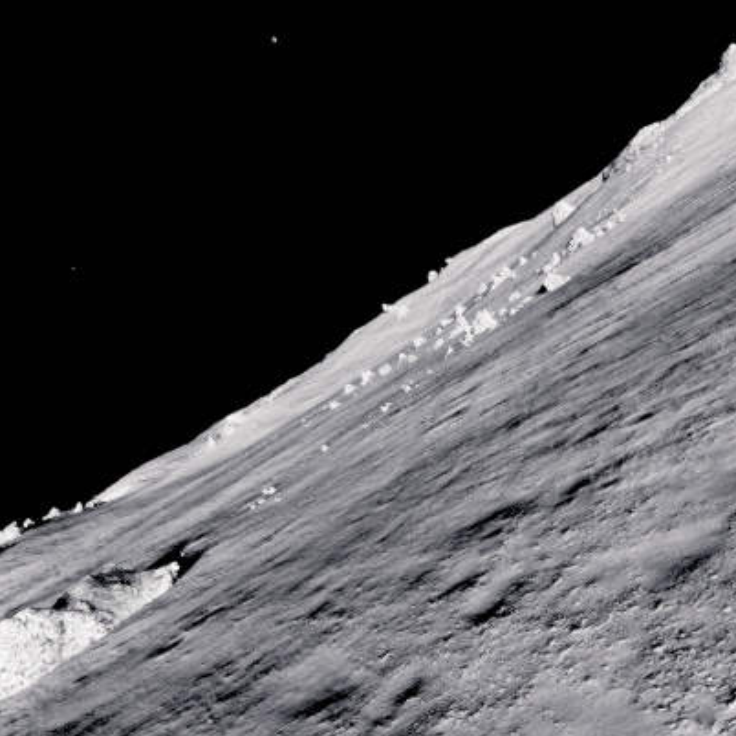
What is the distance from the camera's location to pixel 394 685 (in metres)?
6.26

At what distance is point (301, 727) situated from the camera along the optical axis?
6445mm

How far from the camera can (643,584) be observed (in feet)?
18.5

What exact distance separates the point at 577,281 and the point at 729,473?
1370 inches

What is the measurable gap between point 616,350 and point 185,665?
12346 mm

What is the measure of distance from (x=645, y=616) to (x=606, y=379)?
333 inches

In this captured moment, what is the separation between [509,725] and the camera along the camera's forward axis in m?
4.73

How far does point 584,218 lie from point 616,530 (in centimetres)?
7005

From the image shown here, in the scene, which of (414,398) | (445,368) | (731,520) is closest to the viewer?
(731,520)

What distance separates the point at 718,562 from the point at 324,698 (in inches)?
182

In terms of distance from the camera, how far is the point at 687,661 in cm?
443

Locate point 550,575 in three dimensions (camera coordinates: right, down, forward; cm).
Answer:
(213, 246, 674)

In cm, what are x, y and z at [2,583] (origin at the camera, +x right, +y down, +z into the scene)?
(-4446, 2620, 6591)

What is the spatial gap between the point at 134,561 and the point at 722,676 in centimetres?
3458

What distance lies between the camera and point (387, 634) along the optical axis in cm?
753

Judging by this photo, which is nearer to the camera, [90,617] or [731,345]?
[731,345]

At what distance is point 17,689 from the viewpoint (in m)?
16.8

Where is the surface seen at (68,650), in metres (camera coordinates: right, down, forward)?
(-9.92, 9.38, 17.80)

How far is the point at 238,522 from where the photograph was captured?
26.4 m

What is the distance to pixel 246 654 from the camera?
9704 mm

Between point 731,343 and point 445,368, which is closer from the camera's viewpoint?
point 731,343

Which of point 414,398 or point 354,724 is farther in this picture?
point 414,398

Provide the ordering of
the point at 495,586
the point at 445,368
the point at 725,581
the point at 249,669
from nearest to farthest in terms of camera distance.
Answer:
the point at 725,581
the point at 495,586
the point at 249,669
the point at 445,368
